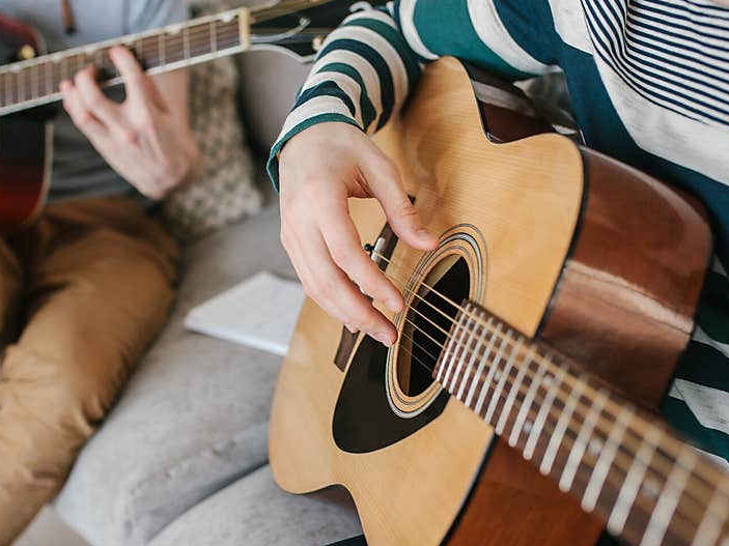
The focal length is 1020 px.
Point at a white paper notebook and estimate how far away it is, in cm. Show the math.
Pixel: (252, 313)
Opposite edges: (184, 322), (302, 305)
Apparent size = √((302 − 184)² + (322 − 305)²) = 119 px
Actual size ≈ 14.3 cm
Depth = focal length × actual size ÷ apparent size = 1020 × 14.3 ÷ 119 = 122.6 cm
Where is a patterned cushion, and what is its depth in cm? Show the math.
Pixel: (218, 155)
Opposite edges: (209, 8), (209, 230)
Apparent size = 230 − 8 = 222 px
Actual size ≈ 31.9 cm
Depth = focal length × actual size ÷ apparent size = 1020 × 31.9 ÷ 222 = 146.6 cm
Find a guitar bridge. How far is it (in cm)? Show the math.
Pixel: (383, 264)
Opposite edges: (338, 368), (388, 224)
Apparent size = √((388 − 338)² + (368 − 224)²) = 152 px
Actual size ≈ 13.0 cm
Depth = focal length × actual size ÷ apparent size = 1020 × 13.0 ÷ 152 = 87.2 cm
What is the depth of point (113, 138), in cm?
121.4
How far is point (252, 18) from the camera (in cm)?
111.8
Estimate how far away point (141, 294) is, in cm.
123.4
